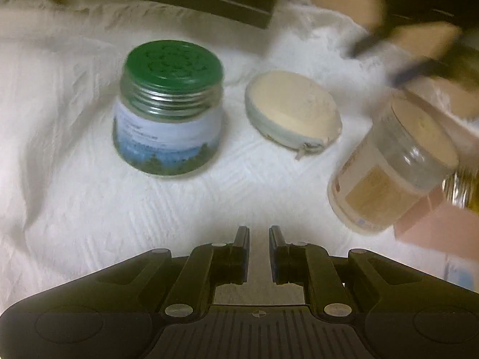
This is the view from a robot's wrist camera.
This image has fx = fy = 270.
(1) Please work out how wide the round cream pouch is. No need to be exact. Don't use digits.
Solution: ninety-nine millimetres
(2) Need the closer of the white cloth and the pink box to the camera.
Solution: the white cloth
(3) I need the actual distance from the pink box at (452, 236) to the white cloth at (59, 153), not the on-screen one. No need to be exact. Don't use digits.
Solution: three hundred forty-eight millimetres
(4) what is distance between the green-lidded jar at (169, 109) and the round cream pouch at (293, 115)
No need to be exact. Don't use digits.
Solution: one hundred twenty-six millimetres
